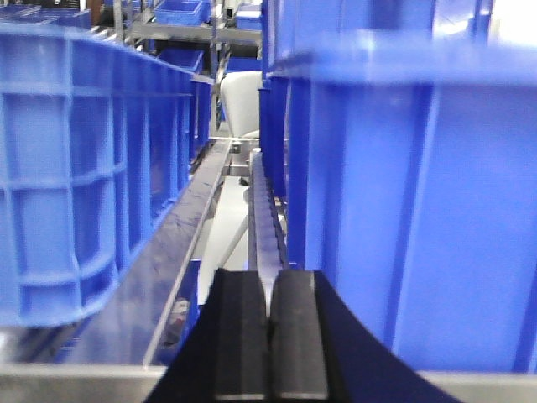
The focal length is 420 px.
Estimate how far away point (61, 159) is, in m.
0.222
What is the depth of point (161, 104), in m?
0.407
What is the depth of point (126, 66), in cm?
28.2
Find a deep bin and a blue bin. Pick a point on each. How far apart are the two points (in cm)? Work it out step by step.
Deep bin: at (77, 117), depth ≈ 22.4 cm
Blue bin: at (422, 230), depth ≈ 18.5 cm
Offset across the image ≈ 17.9 cm
Depth offset = 22.4 − 18.5 = 3.9 cm
Distance = √(offset across the image² + depth offset²) = √(17.9² + 3.9²) = 18.3 cm
